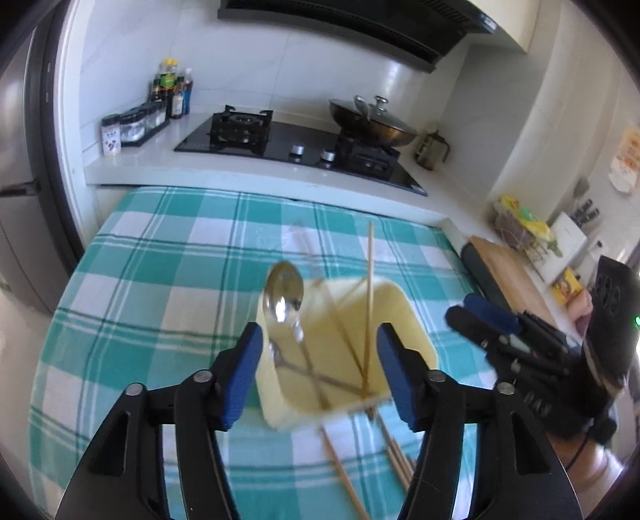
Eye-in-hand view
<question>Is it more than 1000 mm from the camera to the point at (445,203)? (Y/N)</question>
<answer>N</answer>
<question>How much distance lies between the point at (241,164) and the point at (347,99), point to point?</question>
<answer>66.8 cm</answer>
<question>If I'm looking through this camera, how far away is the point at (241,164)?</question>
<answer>53.1 cm</answer>
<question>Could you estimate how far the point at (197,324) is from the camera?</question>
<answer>30.2 cm</answer>
